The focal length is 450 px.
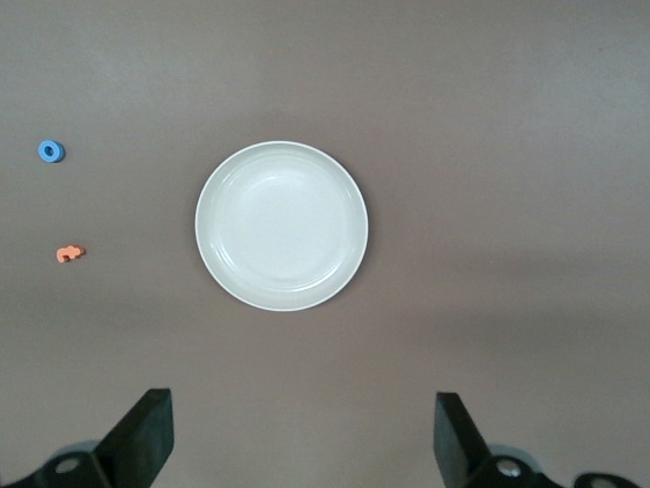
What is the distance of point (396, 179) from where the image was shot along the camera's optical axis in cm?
52.1

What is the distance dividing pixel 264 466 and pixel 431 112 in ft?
1.658

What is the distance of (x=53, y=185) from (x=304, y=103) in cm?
31.7

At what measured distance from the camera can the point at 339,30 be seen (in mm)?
491

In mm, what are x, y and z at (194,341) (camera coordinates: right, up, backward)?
(-165, -124, -575)

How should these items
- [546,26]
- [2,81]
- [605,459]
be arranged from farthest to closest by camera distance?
[605,459], [2,81], [546,26]

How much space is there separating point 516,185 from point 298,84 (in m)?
0.277

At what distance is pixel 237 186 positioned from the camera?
0.522 metres

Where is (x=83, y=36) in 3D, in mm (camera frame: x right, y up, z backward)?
(-272, 234, -505)

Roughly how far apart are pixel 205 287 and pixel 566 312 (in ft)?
1.469

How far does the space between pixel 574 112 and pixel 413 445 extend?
459 mm

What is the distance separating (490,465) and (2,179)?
624 mm

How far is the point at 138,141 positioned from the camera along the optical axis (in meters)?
0.526

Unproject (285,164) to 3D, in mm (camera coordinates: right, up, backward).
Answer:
(-45, 91, -514)

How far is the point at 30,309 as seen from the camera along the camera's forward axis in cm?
57.6

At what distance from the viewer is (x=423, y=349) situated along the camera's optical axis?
56.2 centimetres

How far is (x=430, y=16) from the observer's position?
0.483 m

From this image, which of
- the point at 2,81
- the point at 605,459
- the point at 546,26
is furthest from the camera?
the point at 605,459

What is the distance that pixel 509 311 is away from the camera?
547 mm

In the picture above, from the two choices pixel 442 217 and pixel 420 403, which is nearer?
pixel 442 217

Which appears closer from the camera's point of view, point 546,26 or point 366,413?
point 546,26

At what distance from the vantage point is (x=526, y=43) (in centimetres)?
48.4

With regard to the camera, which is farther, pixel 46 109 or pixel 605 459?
pixel 605 459
